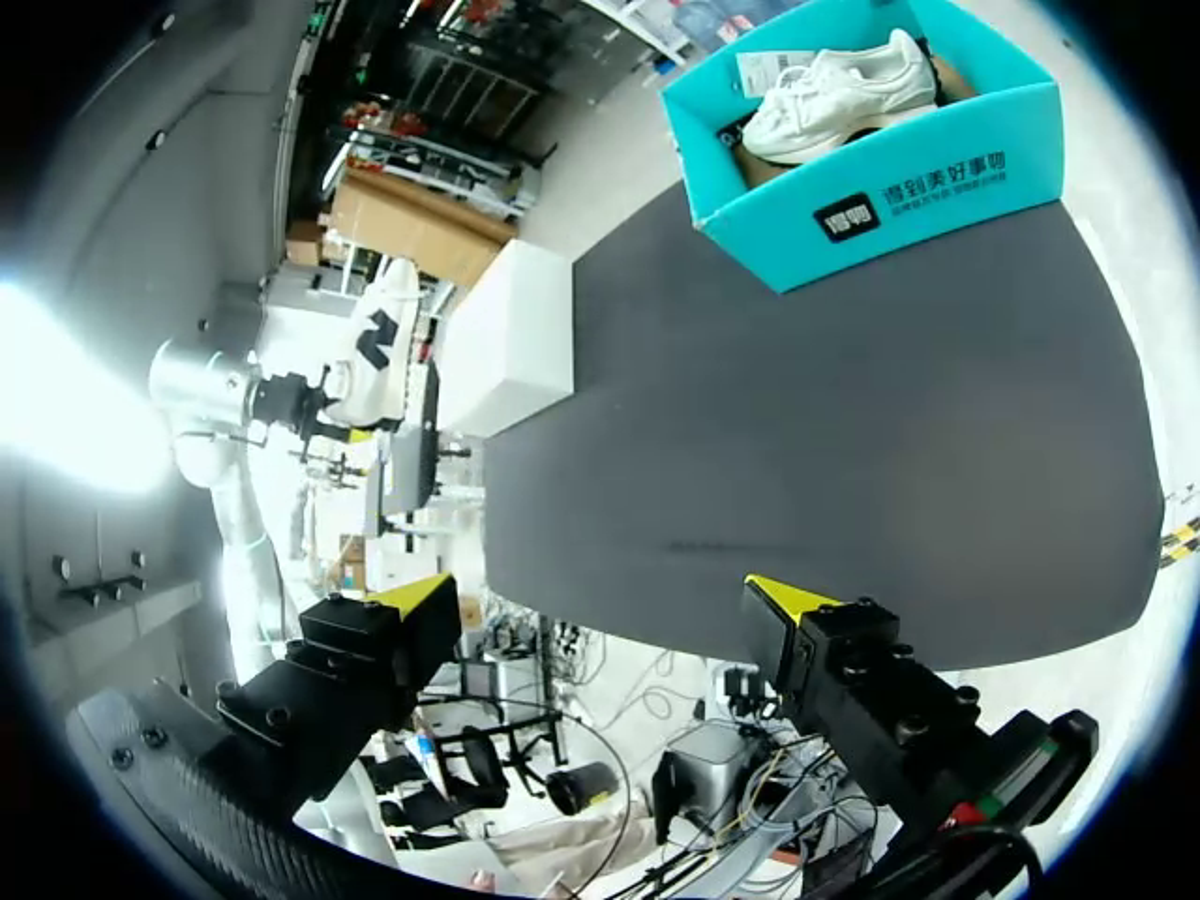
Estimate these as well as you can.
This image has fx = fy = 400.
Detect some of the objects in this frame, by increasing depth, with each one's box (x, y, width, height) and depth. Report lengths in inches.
white box: [437, 240, 137, 197], 24.7 in
brown cardboard box: [459, 596, 25, 34], 106.5 in
brown cardboard box: [332, 172, 182, 115], 119.2 in
brown cardboard box: [285, 221, 37, 45], 127.1 in
brown cardboard box: [341, 561, 27, 31], 127.9 in
brown cardboard box: [341, 534, 25, 28], 132.9 in
brown cardboard box: [321, 236, 28, 28], 136.6 in

